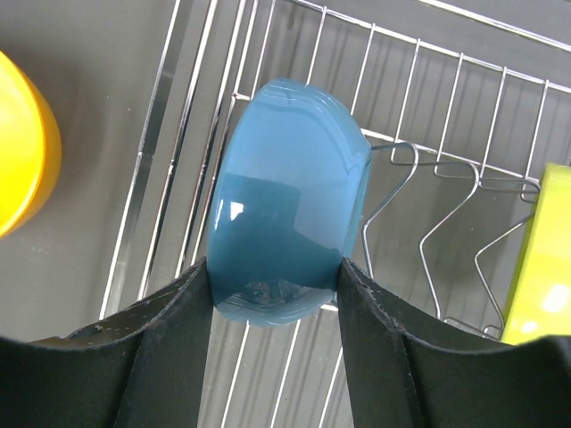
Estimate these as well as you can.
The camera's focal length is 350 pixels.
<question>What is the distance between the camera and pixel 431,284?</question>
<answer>about 24.1cm</answer>
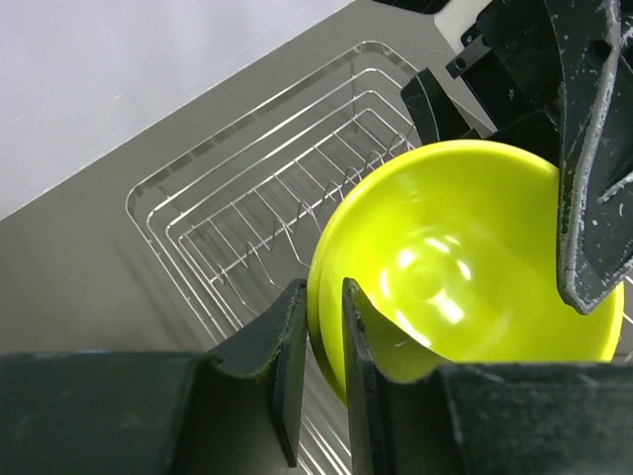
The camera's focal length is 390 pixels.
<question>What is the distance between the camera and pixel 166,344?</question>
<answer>about 39.7cm</answer>
